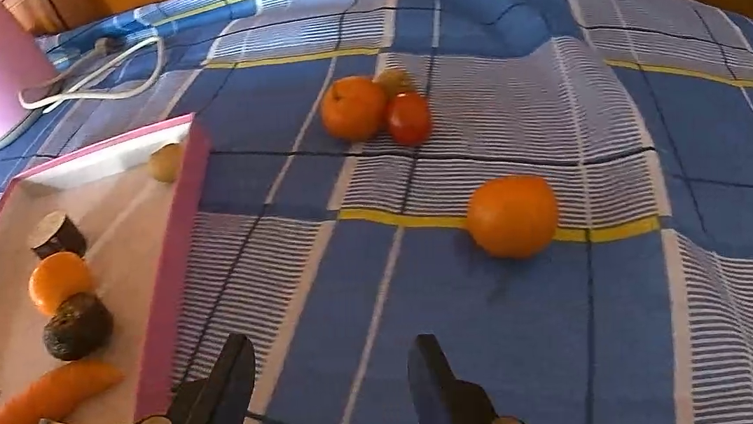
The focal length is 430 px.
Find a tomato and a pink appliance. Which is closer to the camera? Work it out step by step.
Tomato: at (408, 112), depth ≈ 22.6 cm
Pink appliance: at (3, 64), depth ≈ 38.3 cm
Comparison: 22.6 < 38.3
Closer to the camera: tomato
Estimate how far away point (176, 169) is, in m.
0.259
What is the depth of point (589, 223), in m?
0.180
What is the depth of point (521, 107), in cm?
23.9
